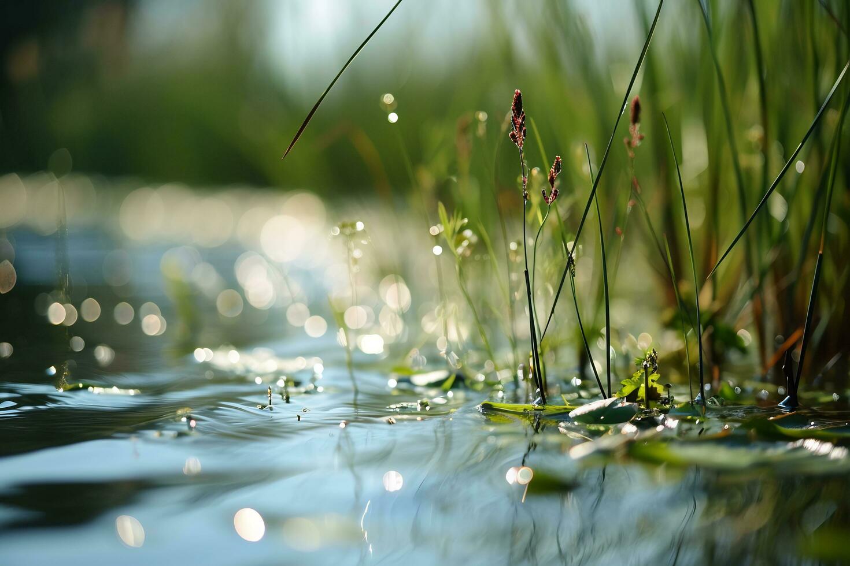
Please, the length of the seed head @ column 517, row 119 in millimetres? Answer in a sentence.
Answer: At its longest, the seed head @ column 517, row 119 measures roughly 48 mm.
How far off is the seed head @ column 517, row 119 from whoever took this picture in millimetres? Answer in a sentence.
Answer: From where the picture was taken, the seed head @ column 517, row 119 is about 805 mm away.
Tell me how wide the seed head @ column 517, row 119 is. [millimetres] Answer in a sentence.
Answer: The seed head @ column 517, row 119 measures 11 mm across.
Camera-to-wet leaf @ column 605, row 412 range in millimetres? Answer in a sentence.
Answer: Looking through the camera, the wet leaf @ column 605, row 412 is about 807 mm away.
